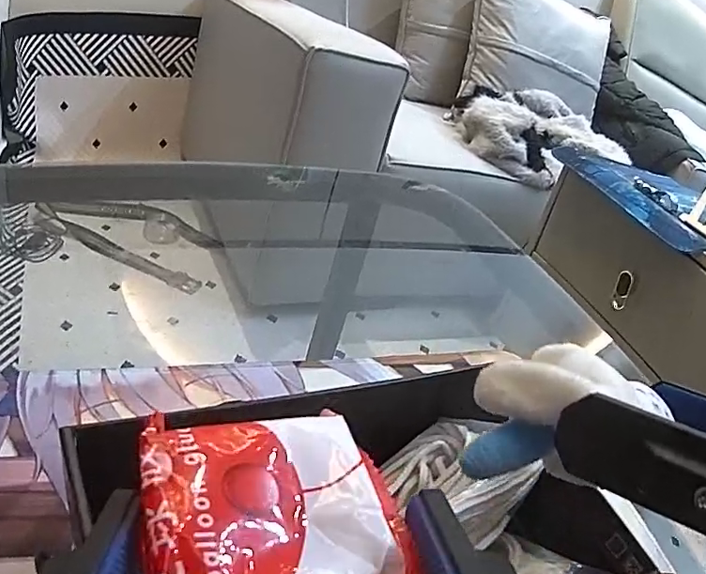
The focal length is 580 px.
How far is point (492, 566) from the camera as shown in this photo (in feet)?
0.295

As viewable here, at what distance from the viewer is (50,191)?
443mm

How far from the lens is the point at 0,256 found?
0.354m

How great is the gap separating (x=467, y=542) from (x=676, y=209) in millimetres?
856

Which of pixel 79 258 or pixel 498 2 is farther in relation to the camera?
pixel 498 2

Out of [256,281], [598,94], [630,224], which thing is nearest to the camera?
[256,281]

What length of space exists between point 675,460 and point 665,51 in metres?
2.358

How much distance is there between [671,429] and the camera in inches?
4.16

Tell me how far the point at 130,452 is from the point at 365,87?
81.4 cm

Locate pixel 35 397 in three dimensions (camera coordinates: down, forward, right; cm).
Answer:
(5.1, 24.3, -15.2)

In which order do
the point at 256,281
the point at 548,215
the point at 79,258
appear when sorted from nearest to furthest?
the point at 79,258
the point at 256,281
the point at 548,215

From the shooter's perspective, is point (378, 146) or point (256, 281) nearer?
point (256, 281)

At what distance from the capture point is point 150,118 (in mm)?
1510

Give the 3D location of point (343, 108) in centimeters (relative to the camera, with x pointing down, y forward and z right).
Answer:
(-28.7, 89.7, -1.1)

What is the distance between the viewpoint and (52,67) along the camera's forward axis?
4.209 feet

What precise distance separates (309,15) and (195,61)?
457 mm

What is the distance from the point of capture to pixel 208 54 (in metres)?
1.318

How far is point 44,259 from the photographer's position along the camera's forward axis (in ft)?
1.213

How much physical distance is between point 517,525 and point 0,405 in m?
0.242

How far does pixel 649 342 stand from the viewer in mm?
767

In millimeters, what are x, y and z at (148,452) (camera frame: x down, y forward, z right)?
(32, 104, -40)

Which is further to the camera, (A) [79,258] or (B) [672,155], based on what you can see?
(B) [672,155]

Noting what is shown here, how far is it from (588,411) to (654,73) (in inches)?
91.30
